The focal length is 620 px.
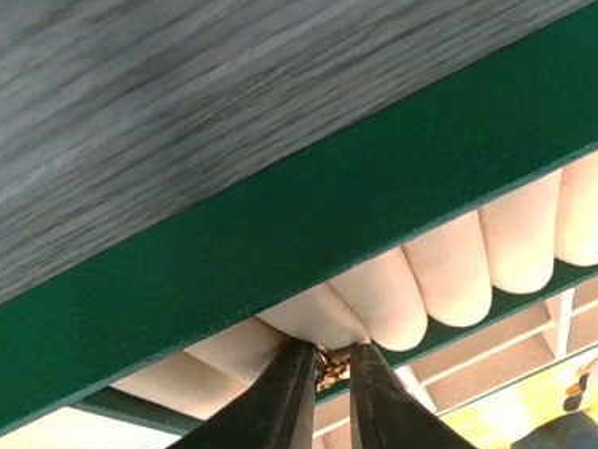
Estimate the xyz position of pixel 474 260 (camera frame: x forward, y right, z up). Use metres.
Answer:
(0.128, 0.037, -0.008)

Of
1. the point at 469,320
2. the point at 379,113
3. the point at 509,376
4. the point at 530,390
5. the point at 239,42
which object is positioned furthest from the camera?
the point at 530,390

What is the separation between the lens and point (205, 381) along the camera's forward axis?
136 mm

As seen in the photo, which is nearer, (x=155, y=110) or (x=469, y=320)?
(x=155, y=110)

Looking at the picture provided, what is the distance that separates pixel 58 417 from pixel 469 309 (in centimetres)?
9.4

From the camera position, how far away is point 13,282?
11.5 cm

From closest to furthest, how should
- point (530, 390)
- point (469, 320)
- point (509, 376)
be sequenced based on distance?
point (469, 320) < point (509, 376) < point (530, 390)

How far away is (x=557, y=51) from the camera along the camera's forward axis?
101 mm

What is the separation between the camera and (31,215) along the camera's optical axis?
102mm

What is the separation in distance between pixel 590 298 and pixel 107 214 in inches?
5.75

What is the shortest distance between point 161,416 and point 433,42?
95 mm

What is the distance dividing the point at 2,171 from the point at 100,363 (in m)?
0.036

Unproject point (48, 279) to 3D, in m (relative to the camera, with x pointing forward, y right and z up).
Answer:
(0.117, -0.046, -0.010)

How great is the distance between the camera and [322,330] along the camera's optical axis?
0.438ft

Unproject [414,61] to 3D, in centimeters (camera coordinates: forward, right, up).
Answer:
(10.1, 1.9, 2.6)

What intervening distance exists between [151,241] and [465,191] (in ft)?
0.181

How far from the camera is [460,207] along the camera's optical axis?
9.8cm

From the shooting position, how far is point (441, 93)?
0.105 m

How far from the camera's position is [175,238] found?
0.366 ft

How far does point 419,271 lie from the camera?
0.425 ft

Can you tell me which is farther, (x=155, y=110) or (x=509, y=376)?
(x=509, y=376)

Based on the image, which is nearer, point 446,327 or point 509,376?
point 446,327
